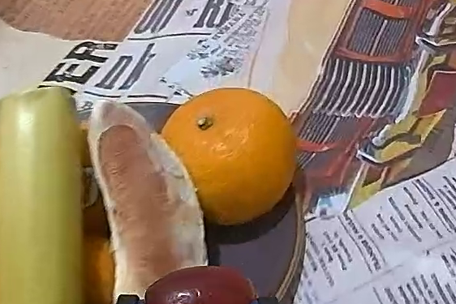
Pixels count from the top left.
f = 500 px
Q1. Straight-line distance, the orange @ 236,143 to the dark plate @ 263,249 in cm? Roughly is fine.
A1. About 5 centimetres apart.

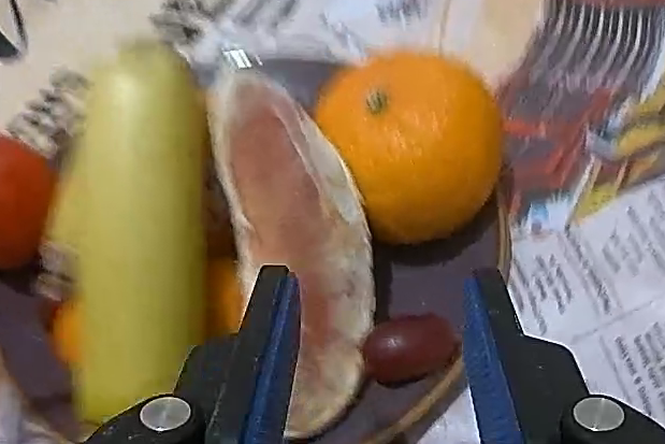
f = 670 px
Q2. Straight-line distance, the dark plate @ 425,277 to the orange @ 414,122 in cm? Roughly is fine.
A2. About 6 centimetres apart.

